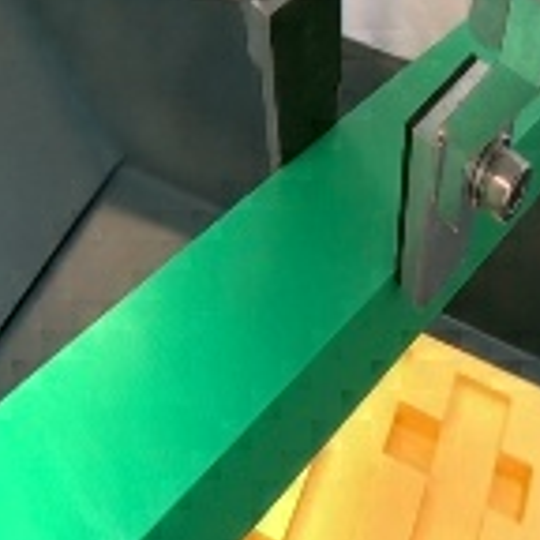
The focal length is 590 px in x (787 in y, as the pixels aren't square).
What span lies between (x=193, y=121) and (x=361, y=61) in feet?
0.560

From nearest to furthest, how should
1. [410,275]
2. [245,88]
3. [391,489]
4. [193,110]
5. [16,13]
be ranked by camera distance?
[410,275] → [391,489] → [245,88] → [193,110] → [16,13]

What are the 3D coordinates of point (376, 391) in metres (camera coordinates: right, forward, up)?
(0.077, 0.410, -0.065)

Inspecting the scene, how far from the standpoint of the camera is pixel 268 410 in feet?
0.381

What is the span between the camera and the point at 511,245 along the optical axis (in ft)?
1.396

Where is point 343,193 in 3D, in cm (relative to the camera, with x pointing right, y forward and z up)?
(1.8, 14.4, 1.4)

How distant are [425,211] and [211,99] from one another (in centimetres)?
41.8

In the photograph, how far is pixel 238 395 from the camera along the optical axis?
0.382 feet

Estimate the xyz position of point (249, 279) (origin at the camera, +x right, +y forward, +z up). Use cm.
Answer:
(-0.4, 13.1, -0.2)

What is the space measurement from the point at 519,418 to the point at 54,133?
449 millimetres

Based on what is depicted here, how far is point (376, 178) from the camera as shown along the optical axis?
14.7 centimetres

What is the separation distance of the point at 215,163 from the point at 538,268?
0.288 m

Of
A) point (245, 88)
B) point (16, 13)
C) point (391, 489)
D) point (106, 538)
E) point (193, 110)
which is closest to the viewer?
point (106, 538)

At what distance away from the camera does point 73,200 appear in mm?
574

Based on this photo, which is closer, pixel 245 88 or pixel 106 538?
pixel 106 538

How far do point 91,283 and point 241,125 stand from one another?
0.171 metres

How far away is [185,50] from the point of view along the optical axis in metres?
0.500

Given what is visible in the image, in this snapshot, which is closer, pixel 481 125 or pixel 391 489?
pixel 481 125

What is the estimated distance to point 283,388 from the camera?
11.7 centimetres

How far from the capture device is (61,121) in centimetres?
57.8

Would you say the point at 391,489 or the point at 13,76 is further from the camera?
the point at 13,76

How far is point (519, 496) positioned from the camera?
0.379 metres

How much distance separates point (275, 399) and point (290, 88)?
0.189 feet
